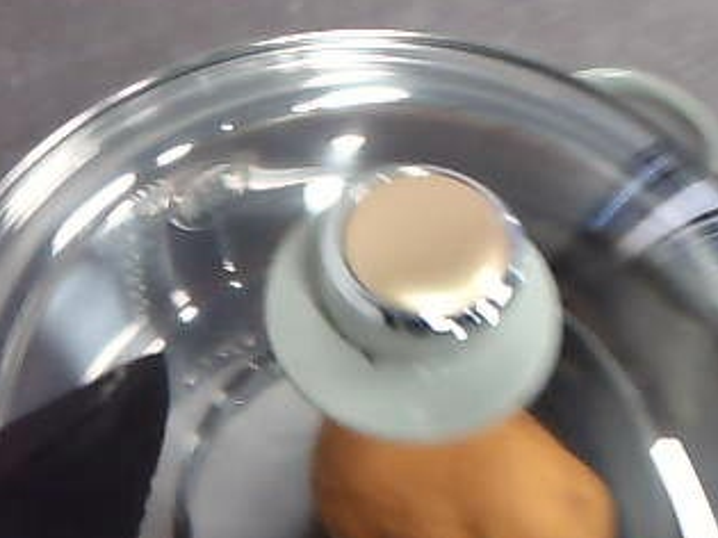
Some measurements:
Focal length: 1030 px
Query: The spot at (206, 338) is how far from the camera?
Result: around 362 mm
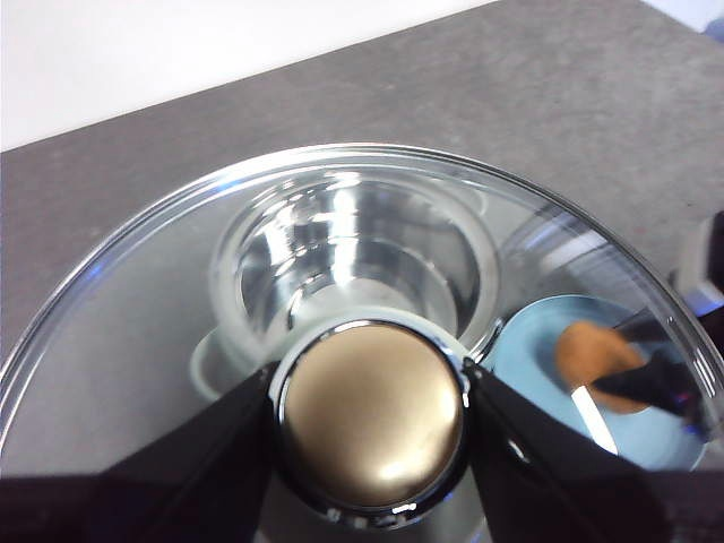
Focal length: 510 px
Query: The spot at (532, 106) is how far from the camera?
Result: around 771 mm
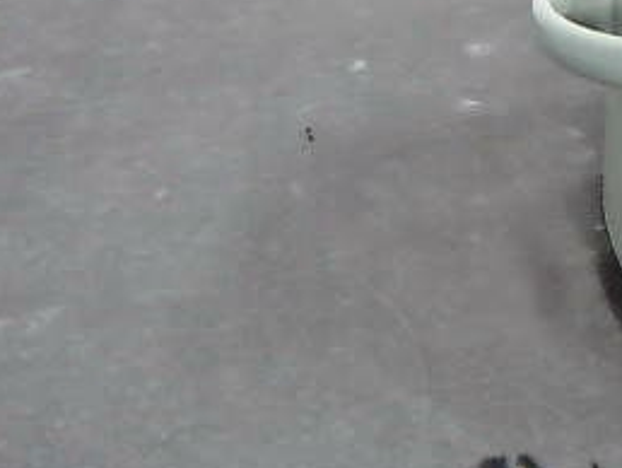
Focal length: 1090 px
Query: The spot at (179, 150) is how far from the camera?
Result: around 523 mm
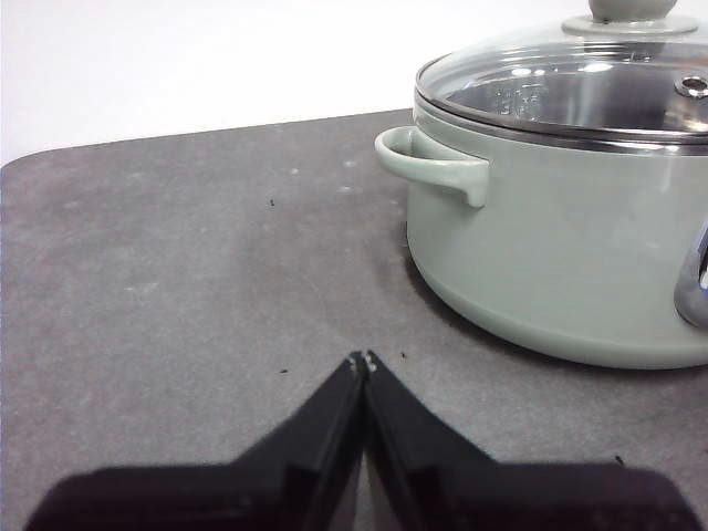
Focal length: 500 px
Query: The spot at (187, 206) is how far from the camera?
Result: around 514 mm
